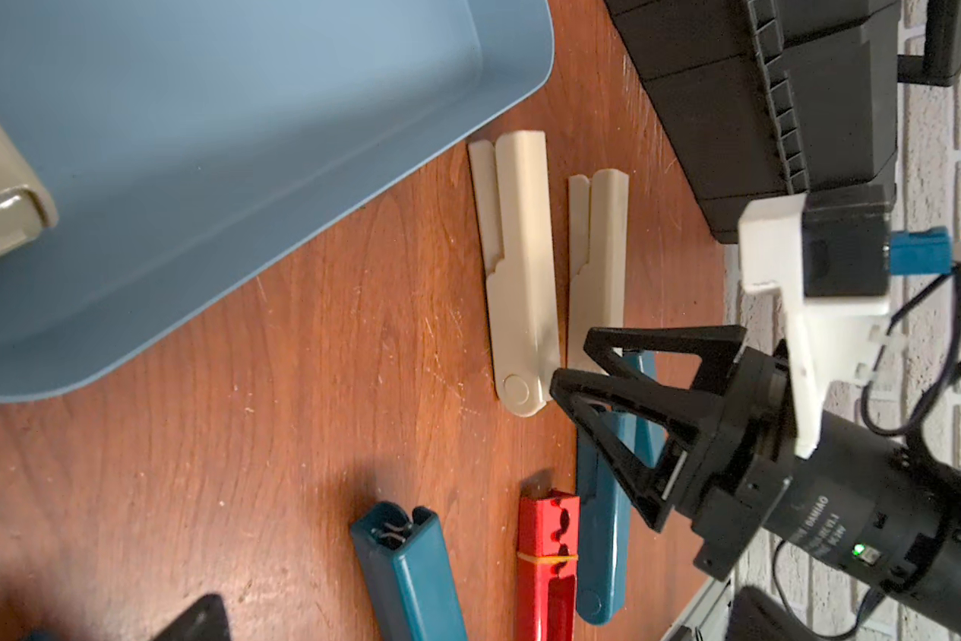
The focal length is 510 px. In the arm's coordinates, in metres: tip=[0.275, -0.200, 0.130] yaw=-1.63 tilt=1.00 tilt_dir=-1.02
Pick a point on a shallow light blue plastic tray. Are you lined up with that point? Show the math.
Shallow light blue plastic tray: pixel (230, 28)
Going straight down, the gripper lands at: (199, 486)
Offset right in the image: about 0.004 m
Offset up in the image: about 0.146 m
Image right, in the arm's axes = (cos(yaw), sin(yaw)) = (cos(-1.63), sin(-1.63)) = (-0.059, -0.998)
Image up, in the arm's axes = (-sin(yaw), cos(yaw)) = (0.998, -0.059)
Move = offset right * image right + offset up * image up = 0.004 * (-0.059, -0.998) + 0.146 * (0.998, -0.059) = (0.145, -0.013) m
Target = tip + move = (0.275, -0.200) + (0.145, -0.013) = (0.420, -0.213) m
Length of the move = sqrt(0.145^2 + (-0.013)^2) = 0.146 m
Lined up (within 0.02 m)? 0.146 >= 0.02, so no
